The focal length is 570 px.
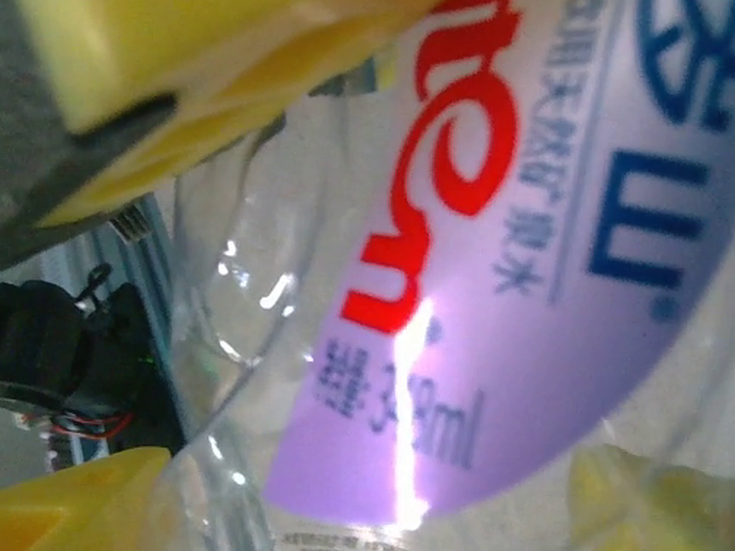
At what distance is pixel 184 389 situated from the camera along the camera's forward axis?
46.9 cm

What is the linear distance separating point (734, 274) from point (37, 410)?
47.6 cm

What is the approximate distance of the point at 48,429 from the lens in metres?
0.518

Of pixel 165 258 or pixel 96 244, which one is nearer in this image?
pixel 165 258

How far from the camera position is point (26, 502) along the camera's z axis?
71 millimetres

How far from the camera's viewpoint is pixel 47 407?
1.390 ft

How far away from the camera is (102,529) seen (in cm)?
6.9

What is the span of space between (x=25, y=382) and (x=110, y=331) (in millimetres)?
136

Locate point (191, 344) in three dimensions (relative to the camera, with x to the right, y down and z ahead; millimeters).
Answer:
(-148, 58, 479)

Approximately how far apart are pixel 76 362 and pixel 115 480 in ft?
1.379

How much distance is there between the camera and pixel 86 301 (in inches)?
21.97

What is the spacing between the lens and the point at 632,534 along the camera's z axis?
0.075 metres

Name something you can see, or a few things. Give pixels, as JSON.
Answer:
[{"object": "lavender label", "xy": [550, 242]}]

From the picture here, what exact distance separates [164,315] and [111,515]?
474mm

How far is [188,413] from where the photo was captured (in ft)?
1.500

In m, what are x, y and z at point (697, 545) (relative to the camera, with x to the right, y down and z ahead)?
(0.035, 0.029, 0.061)
